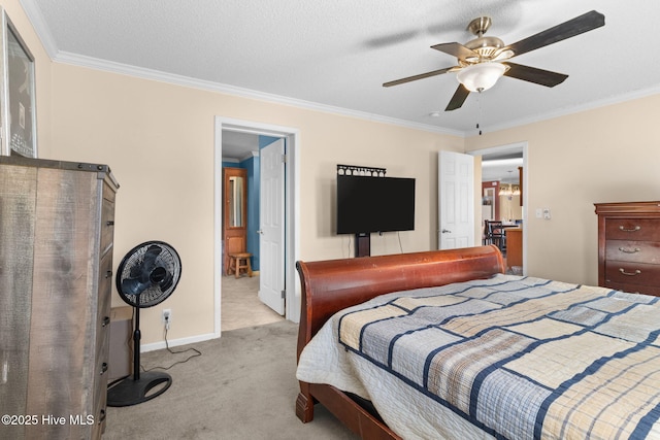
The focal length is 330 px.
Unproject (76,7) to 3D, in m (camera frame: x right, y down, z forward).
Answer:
(-1.52, -1.28, 2.01)

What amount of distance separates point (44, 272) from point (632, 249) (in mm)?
3893

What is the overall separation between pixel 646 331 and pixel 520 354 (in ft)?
2.36

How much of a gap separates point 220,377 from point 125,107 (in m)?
2.30

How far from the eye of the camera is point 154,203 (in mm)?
2895

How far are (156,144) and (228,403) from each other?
2.16 m

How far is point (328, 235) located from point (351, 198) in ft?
1.68

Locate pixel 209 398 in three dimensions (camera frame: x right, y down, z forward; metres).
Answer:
(-0.76, 1.13, 2.12)

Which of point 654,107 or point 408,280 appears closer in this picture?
point 408,280

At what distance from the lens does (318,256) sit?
3756 millimetres

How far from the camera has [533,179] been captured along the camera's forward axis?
4.14 metres

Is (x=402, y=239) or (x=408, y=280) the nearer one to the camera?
(x=408, y=280)

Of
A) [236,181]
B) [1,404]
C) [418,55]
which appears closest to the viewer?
[1,404]

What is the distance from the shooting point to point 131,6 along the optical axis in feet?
6.51

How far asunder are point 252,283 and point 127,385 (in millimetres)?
3238

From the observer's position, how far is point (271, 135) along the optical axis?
3639mm

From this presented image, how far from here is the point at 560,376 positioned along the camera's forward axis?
101cm

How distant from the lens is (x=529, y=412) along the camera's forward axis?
91cm

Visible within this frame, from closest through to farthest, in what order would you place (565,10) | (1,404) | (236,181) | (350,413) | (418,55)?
(1,404), (350,413), (565,10), (418,55), (236,181)

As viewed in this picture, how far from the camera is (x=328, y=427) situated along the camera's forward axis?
1.81 meters

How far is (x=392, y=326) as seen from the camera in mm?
1466

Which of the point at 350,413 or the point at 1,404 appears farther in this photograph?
the point at 350,413

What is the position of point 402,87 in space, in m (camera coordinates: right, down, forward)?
(0.69, -1.27, 3.18)
